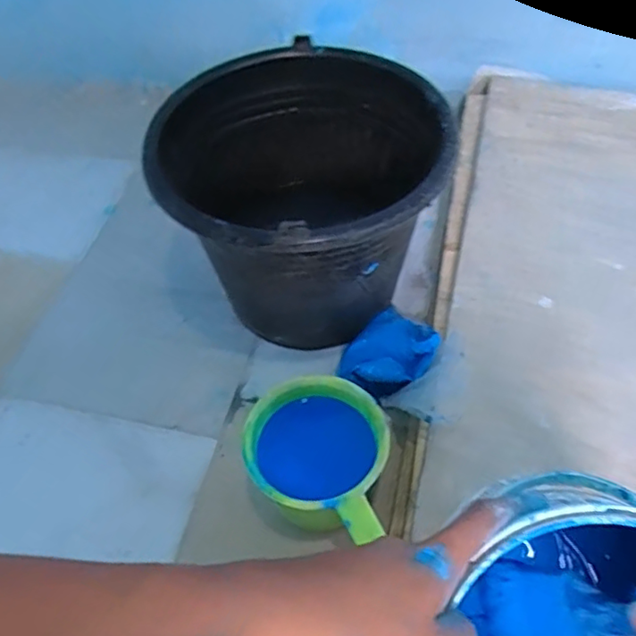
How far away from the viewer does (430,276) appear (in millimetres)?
794

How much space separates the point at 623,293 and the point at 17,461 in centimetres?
71.3

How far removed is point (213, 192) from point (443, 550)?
53.4 cm

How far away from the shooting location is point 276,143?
744mm

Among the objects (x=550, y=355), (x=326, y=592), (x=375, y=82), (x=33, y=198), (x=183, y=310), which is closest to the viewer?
(x=326, y=592)

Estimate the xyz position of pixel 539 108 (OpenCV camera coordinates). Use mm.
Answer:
(317, -301, 855)

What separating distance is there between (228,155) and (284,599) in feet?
1.869

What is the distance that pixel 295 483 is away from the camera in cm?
63.5

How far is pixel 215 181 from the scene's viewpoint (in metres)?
0.711

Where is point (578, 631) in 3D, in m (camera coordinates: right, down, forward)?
(0.136, 0.164, 0.310)

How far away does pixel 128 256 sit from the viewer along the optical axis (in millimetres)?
848

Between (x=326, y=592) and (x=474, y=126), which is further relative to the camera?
(x=474, y=126)

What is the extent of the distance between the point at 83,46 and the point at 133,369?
61.3 centimetres

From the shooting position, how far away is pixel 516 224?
731mm

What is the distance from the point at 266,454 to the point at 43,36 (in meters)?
0.837

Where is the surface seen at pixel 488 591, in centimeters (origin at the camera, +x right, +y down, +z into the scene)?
(10.3, 16.6, 36.1)

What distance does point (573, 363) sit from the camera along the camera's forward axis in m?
0.623

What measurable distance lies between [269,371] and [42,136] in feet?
2.033

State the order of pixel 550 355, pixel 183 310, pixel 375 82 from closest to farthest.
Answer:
pixel 550 355 → pixel 375 82 → pixel 183 310

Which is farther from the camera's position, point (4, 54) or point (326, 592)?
point (4, 54)

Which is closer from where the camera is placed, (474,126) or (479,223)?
(479,223)

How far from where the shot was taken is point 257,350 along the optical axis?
2.459 ft

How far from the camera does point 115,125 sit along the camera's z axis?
102.6 cm
